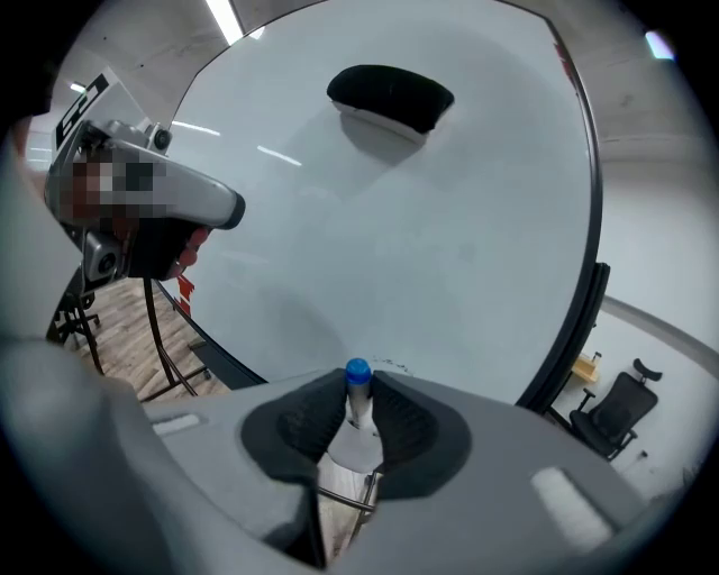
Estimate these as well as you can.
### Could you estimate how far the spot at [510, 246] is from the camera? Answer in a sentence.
Relative to the camera, the spot at [510, 246] sits at a depth of 12.3 cm.

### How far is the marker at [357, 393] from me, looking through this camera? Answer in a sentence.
The marker at [357, 393] is at a depth of 10.5 cm.

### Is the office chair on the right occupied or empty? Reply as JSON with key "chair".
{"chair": "empty"}

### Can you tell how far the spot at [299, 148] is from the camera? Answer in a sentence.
The spot at [299, 148] has a depth from the camera of 16.0 cm.

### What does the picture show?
A wide-angle view from a gripper holding a blue-tipped object in front of a whiteboard with a black and white eraser-like item on it, while a hand holds another device at the left.

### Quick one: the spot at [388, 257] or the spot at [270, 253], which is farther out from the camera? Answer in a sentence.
Of the spot at [270, 253] and the spot at [388, 257], the camera is farther from the spot at [270, 253].

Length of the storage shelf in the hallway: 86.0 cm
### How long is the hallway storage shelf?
86.0 cm

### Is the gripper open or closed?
The gripper is closed around a blue-tipped object.

